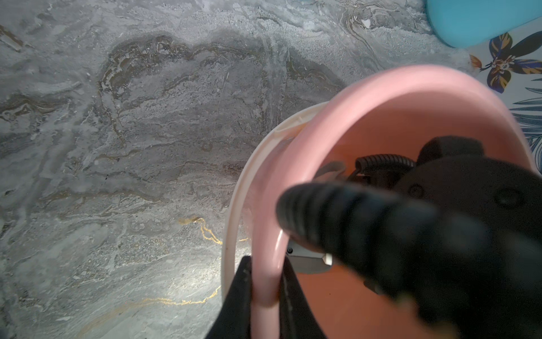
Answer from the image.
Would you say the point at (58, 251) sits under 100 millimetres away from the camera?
no
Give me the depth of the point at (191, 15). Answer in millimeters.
~244 millimetres
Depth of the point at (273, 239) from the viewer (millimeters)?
~76 millimetres
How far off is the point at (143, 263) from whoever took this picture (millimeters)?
~211 millimetres
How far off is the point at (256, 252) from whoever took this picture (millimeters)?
~78 millimetres
